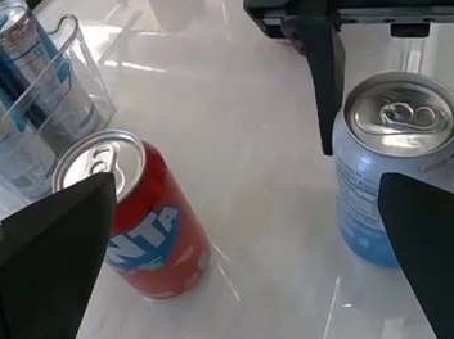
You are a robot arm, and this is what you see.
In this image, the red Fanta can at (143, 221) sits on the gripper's left.
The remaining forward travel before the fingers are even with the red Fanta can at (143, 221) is 97 mm.
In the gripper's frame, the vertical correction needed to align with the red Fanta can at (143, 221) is 74 mm down.
